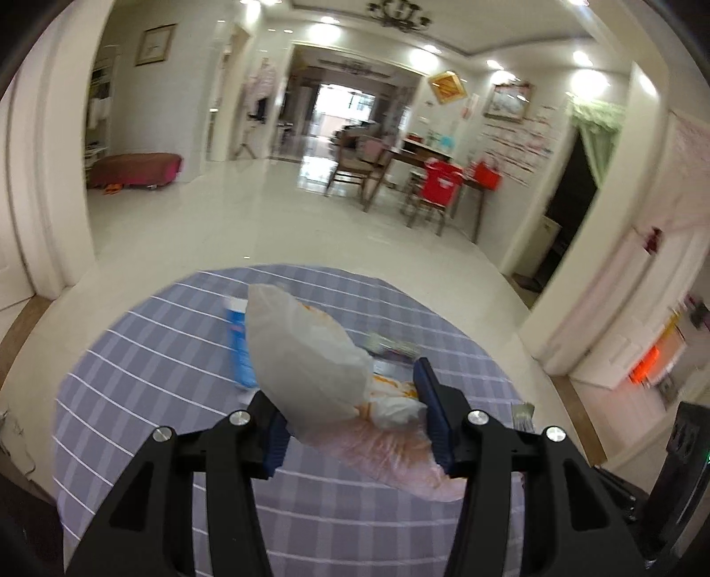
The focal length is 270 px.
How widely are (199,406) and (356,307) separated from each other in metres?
0.235

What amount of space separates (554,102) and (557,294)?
6.659 feet

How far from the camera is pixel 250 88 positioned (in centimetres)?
268.0

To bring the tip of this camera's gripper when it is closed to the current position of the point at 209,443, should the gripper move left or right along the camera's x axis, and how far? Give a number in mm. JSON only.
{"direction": "left", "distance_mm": 42}

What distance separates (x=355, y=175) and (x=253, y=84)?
204.3 centimetres

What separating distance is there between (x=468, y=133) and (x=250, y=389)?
4.177 m

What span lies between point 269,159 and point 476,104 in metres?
3.231

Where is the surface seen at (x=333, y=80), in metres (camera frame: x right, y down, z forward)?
(-0.411, -3.673, 3.554)

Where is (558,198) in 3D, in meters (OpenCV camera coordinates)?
(1.921, -0.947, 1.983)

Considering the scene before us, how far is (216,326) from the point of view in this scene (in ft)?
0.923

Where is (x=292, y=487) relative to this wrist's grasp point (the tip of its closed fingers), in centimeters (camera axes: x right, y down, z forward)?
(-5.0, 11.2, 3.8)

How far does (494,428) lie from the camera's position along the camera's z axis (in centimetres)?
6.9

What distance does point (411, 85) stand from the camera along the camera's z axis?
346.2 cm

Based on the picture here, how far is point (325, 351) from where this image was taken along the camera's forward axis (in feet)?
0.286

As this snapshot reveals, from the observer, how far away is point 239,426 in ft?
0.230

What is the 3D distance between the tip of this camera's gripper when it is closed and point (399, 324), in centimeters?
24.1

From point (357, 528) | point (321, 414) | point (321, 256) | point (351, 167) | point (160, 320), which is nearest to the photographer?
point (321, 414)

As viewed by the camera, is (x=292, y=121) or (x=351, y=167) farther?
(x=292, y=121)

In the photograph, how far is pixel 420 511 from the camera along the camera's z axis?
0.170 meters

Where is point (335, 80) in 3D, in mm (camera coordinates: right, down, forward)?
(-389, -3674, 3556)

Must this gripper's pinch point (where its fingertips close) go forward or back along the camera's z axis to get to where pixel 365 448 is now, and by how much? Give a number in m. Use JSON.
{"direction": "back", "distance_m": 0.040}

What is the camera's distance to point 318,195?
279.7cm

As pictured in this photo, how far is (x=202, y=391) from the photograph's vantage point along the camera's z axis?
21.1 centimetres

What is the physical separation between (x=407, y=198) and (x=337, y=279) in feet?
9.530

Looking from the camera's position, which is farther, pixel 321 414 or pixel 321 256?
pixel 321 256

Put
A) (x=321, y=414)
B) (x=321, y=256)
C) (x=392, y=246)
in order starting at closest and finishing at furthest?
1. (x=321, y=414)
2. (x=321, y=256)
3. (x=392, y=246)
